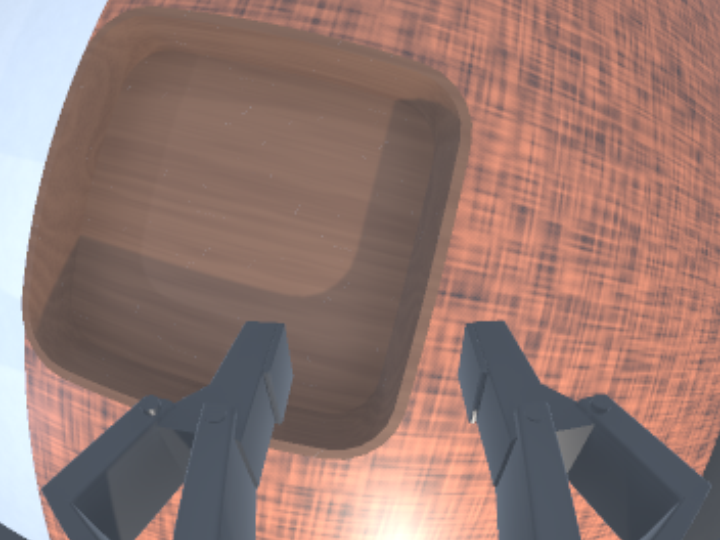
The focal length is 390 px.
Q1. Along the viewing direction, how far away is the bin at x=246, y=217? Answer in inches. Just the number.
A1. 9.1

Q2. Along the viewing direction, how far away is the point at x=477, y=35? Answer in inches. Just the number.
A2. 9.4

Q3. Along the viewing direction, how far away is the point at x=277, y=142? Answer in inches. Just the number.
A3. 9.0

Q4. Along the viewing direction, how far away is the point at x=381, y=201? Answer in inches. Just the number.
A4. 9.4

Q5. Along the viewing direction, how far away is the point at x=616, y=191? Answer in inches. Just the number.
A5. 10.3

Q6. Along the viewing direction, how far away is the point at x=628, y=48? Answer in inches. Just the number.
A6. 10.0

